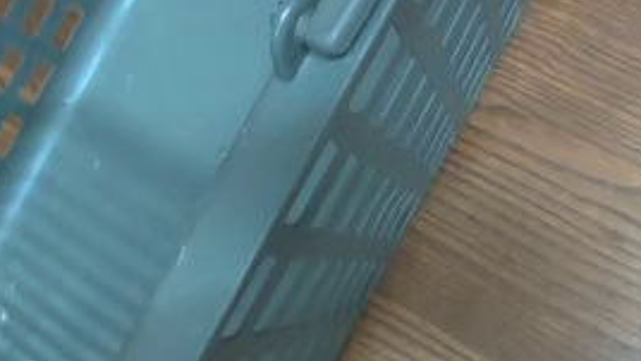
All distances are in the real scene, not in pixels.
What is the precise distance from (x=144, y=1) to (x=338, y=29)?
0.357 metres

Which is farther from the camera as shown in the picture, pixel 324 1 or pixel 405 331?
pixel 405 331

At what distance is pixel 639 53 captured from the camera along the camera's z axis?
15.35 inches

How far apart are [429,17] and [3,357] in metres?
0.362

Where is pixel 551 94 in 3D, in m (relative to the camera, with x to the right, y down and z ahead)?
(0.122, -0.046, 0.403)

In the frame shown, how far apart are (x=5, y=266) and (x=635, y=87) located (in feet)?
1.241

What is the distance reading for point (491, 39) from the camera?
0.341 metres

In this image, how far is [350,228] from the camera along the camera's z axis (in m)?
0.276

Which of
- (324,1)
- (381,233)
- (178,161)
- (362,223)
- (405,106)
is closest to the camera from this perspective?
(324,1)

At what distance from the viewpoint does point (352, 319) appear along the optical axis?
38.3 cm

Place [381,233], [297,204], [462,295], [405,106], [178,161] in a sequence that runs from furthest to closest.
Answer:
[178,161], [462,295], [381,233], [405,106], [297,204]

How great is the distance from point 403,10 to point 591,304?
0.780 feet

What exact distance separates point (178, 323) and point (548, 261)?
0.276m

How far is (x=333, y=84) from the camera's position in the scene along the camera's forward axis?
15.4 centimetres

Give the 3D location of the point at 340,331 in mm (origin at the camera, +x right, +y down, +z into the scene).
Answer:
(10, 71, 370)

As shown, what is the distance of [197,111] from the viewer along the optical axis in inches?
17.95

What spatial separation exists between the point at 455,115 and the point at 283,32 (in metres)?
0.214

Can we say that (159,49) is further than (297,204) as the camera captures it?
Yes

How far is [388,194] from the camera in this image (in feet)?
1.011

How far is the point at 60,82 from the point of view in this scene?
47.5 cm

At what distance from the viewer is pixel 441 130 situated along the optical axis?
1.120 feet

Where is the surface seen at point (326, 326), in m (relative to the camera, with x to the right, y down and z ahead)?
(0.003, 0.061, 0.331)

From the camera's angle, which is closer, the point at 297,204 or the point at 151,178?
the point at 297,204
